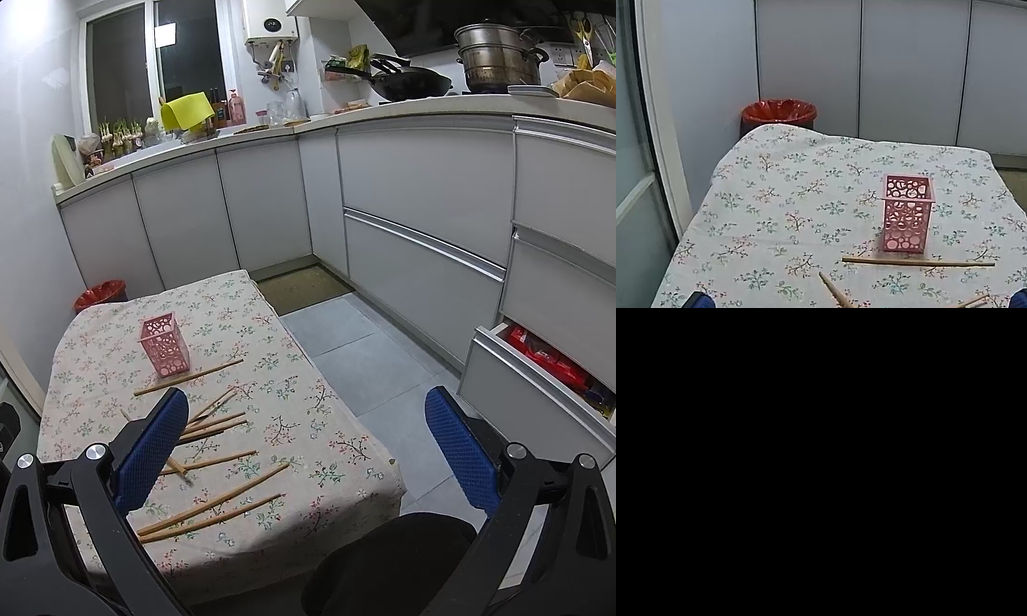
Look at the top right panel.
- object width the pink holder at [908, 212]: 68 mm
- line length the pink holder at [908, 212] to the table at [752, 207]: 299 mm
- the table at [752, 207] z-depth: 650 mm
